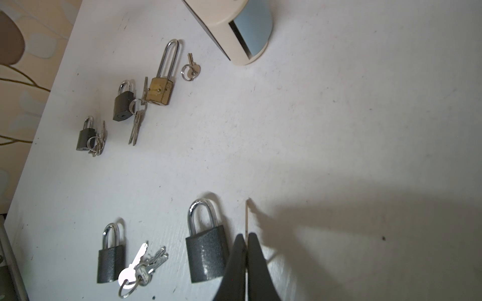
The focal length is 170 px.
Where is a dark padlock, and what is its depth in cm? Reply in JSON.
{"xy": [111, 266], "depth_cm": 16.3}
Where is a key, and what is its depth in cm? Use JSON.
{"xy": [128, 274], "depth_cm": 16.1}
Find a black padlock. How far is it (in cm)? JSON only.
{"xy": [87, 133], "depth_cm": 25.1}
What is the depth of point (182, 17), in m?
0.209
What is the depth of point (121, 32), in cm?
29.0
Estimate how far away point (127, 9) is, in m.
0.298
